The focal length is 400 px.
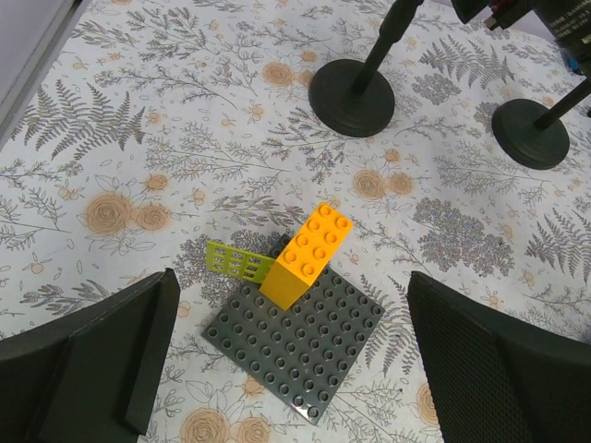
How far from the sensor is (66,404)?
0.08 m

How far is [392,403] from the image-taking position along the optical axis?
367mm

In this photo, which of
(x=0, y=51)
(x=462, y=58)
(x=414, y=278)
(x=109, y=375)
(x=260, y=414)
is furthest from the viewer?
(x=462, y=58)

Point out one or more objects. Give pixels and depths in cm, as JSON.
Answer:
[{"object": "orange brick", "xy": [309, 254], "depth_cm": 29.5}, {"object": "dark grey studded plate", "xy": [300, 341], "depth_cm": 36.4}]

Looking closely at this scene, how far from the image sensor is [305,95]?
49.4 cm

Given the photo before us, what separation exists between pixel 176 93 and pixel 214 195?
5.39 inches

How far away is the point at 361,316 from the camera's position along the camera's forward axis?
1.261ft

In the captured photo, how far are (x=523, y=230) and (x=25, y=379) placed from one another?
525 mm

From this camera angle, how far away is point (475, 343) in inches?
3.63

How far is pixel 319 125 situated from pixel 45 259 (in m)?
0.32

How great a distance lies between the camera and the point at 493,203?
1.598ft

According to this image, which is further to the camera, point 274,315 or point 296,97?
point 296,97

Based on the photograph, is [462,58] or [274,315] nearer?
[274,315]

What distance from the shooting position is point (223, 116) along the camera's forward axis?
17.99 inches

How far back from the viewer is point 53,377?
0.07 m

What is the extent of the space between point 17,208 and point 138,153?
123mm

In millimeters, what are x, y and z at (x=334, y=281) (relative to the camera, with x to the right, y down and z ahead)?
(39, 59, 391)

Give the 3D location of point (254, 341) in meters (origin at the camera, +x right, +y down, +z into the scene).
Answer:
(-0.037, 0.108, 0.355)
